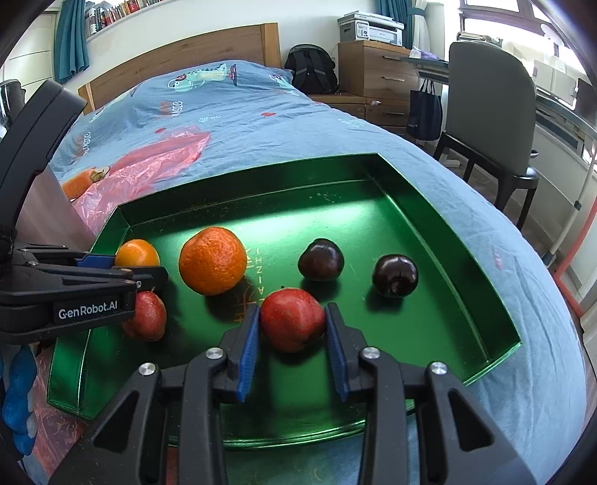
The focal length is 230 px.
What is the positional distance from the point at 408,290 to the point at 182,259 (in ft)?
0.459

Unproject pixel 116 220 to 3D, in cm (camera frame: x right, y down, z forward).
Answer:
(-19.5, -3.3, 19.9)

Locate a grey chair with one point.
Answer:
(489, 111)

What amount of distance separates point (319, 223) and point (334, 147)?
0.171m

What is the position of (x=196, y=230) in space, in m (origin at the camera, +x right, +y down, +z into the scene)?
(-0.090, -0.019, 0.203)

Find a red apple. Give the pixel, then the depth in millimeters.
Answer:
[292,318], 106 millimeters

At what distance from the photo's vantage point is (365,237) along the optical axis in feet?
0.586

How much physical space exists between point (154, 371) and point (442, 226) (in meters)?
0.186

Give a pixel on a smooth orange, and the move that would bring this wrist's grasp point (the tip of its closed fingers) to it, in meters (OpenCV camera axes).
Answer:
[136,254], offset (-0.117, -0.034, 0.014)

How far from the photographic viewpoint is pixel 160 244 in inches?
7.69

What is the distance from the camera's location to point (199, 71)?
2.869ft

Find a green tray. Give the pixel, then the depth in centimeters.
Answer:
(261, 175), 21.8 centimeters

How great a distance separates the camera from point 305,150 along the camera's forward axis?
0.303m

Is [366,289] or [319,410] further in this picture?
[366,289]

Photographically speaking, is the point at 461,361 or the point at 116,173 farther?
the point at 116,173

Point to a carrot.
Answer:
[80,183]

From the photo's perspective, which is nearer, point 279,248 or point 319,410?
point 319,410

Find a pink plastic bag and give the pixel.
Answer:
(156, 157)

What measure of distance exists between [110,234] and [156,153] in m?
0.267

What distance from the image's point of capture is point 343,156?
21.7cm

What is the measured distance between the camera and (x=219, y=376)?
0.228ft

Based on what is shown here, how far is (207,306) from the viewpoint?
145mm

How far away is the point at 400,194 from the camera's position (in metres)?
0.190
